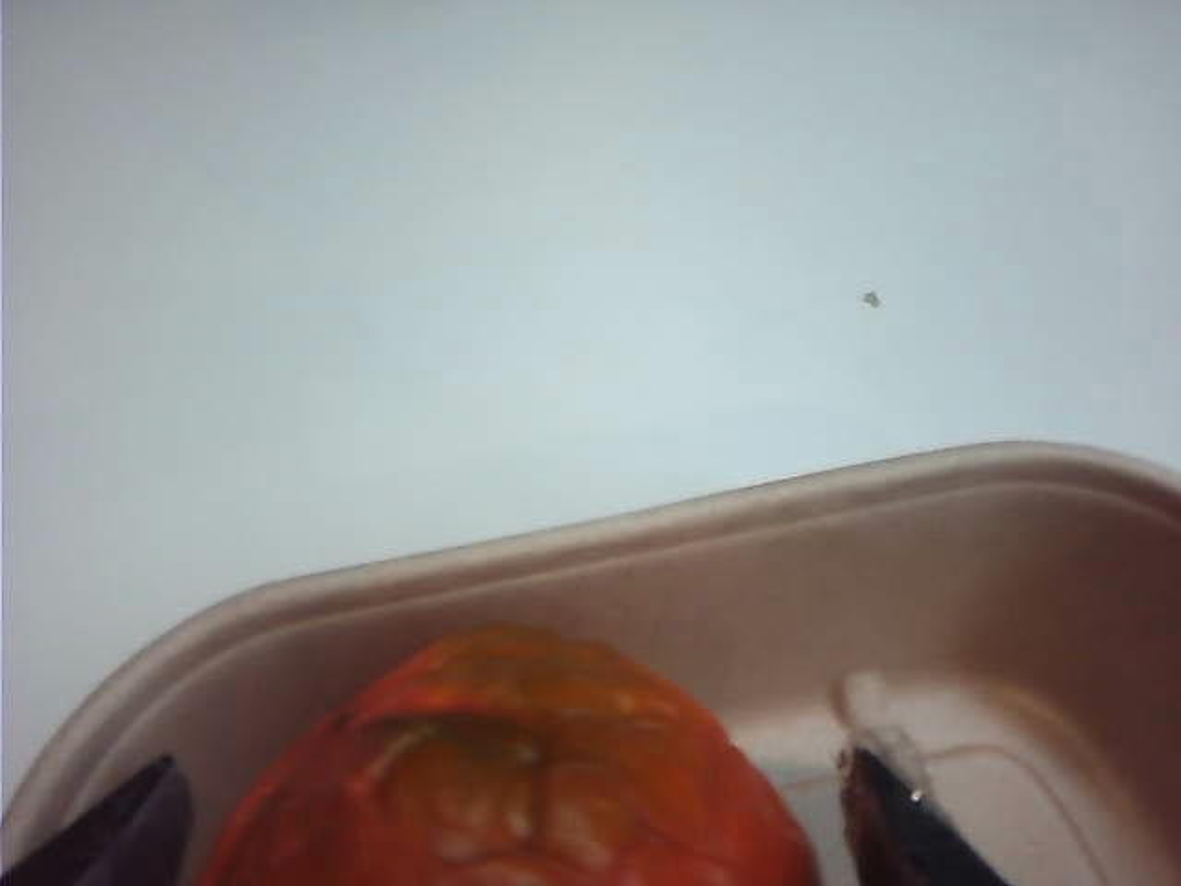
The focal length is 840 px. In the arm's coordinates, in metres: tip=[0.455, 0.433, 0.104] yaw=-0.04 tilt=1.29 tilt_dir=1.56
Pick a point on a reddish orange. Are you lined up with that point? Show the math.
Reddish orange: at (508, 778)
Spot straight below the gripper: (522, 766)
Error right in the image ≈ 0.002 m
Error up in the image ≈ -0.008 m
Image right, in the arm's axes = (cos(yaw), sin(yaw)) = (cos(-0.04), sin(-0.04)) = (0.999, -0.040)
Image up, in the arm's axes = (-sin(yaw), cos(yaw)) = (0.040, 0.999)
Move = error right × image right + error up × image up = 0.002 × (0.999, -0.040) + (-0.008) × (0.040, 0.999) = (0.002, -0.008) m
New position = tip + move = (0.455, 0.433) + (0.002, -0.008) = (0.457, 0.425) m
Distance to move = √(0.002² + (-0.008)²) = 0.008 m
Lined up (within 0.02 m)? 0.008 < 0.02, so yes
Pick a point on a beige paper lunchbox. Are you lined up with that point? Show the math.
Beige paper lunchbox: at (739, 536)
Spot straight below the gripper: (522, 766)
Error right in the image ≈ 0.029 m
Error up in the image ≈ 0.045 m
Image right, in the arm's axes = (cos(yaw), sin(yaw)) = (cos(-0.04), sin(-0.04)) = (0.999, -0.040)
Image up, in the arm's axes = (-sin(yaw), cos(yaw)) = (0.040, 0.999)
Move = error right × image right + error up × image up = 0.029 × (0.999, -0.040) + 0.045 × (0.040, 0.999) = (0.031, 0.044) m
New position = tip + move = (0.455, 0.433) + (0.031, 0.044) = (0.486, 0.477) m
Distance to move = √(0.031² + 0.044²) = 0.054 m
Lined up (within 0.02 m)? 0.054 ≥ 0.02, so no
